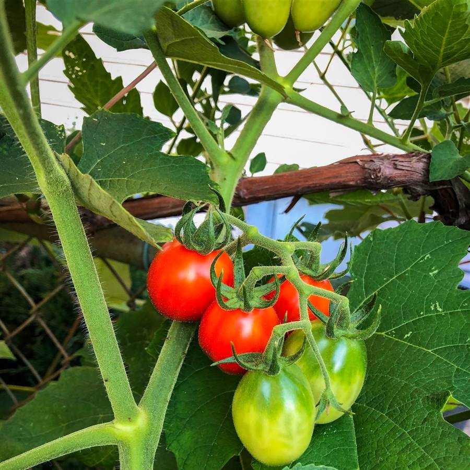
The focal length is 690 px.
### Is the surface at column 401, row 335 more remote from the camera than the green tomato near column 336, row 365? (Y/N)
Y

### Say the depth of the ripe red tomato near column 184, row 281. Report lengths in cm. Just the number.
26.8

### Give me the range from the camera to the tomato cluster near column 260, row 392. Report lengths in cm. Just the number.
24.5

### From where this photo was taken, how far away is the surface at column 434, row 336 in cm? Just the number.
29.4

